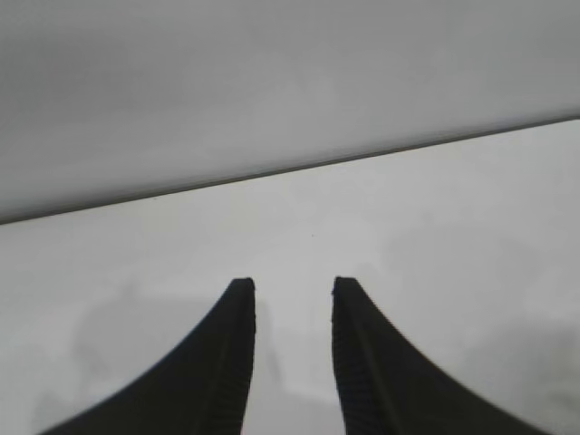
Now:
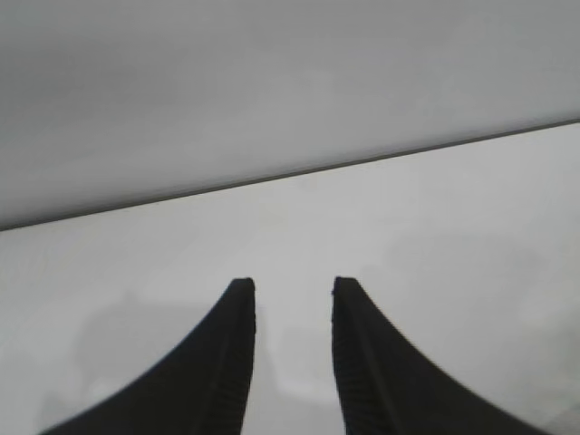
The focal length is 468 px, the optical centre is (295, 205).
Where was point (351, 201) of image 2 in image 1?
[351, 197]
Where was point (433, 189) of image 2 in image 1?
[435, 185]
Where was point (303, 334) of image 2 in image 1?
[302, 330]
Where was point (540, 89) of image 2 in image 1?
[543, 84]
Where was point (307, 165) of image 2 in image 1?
[308, 160]
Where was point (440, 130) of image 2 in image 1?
[442, 126]
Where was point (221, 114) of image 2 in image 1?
[221, 108]
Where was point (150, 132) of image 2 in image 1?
[149, 126]
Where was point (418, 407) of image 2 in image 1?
on the gripper
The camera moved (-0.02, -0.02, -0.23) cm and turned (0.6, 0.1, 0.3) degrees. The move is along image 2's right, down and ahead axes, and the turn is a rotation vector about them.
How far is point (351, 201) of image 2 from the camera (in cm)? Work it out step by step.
Same point in image 1: (351, 197)
Lens distortion: small
Without the rotation = (351, 197) rotated by (-0.6, -0.1, -0.3) degrees = (350, 202)
Shift in x = 350 - 351 = -1 px, too small to triangulate
Depth by eye ~ 31.5 cm
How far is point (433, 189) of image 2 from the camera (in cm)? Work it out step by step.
Same point in image 1: (435, 185)
Lens distortion: small
Without the rotation = (435, 185) rotated by (-0.6, -0.1, -0.3) degrees = (434, 189)
Shift in x = 434 - 433 = 1 px, too small to triangulate
Depth by eye ~ 32.4 cm
